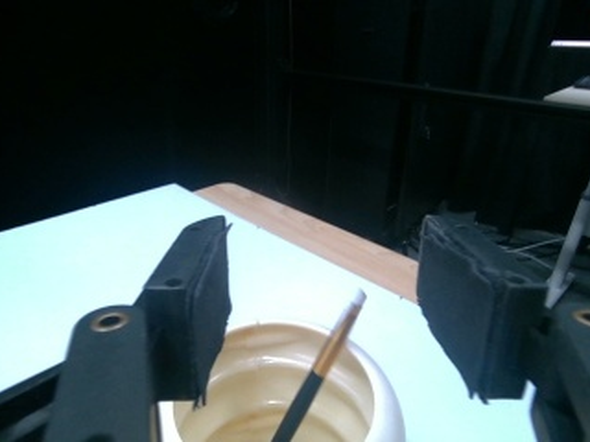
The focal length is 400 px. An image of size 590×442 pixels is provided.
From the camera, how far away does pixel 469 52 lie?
5.680ft

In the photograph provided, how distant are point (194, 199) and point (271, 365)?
39.4cm

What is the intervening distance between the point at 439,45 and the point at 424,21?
178 millimetres

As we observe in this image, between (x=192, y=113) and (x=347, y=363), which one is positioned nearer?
(x=347, y=363)

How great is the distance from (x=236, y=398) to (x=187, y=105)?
40.83 inches

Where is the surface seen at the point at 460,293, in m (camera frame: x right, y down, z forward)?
(0.035, 0.016, 0.086)

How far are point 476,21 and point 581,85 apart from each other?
68.0 cm

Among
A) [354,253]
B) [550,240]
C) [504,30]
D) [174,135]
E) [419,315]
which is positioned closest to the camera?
[419,315]

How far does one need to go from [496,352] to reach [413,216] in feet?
5.819

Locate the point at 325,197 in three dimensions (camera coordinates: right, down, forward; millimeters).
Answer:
(128, -98, 1714)

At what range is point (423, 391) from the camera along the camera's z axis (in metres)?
0.281

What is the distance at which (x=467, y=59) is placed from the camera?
1741 mm

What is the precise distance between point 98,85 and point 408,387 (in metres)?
0.912

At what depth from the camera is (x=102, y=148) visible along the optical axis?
3.106 feet

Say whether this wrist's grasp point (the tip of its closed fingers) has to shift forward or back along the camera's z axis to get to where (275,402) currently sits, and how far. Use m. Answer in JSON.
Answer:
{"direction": "forward", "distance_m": 0.104}

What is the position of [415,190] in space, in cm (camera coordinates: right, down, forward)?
(50.9, -12.8, 170.2)

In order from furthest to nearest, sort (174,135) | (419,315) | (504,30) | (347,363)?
(504,30) > (174,135) > (419,315) > (347,363)

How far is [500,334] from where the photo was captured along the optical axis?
0.243 ft

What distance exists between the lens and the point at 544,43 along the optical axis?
5.297 ft

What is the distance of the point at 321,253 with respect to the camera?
47.9 cm

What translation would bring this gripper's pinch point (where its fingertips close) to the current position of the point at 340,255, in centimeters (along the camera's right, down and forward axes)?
(4.6, 3.2, 36.3)

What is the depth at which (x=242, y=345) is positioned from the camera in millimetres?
200

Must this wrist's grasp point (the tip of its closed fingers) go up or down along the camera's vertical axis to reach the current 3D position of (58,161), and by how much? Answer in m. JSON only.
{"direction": "up", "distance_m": 0.141}

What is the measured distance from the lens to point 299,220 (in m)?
0.558

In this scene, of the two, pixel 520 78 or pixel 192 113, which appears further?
pixel 520 78

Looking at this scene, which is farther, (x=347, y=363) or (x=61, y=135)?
(x=61, y=135)

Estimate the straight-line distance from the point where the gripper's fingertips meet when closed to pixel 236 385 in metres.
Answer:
0.126
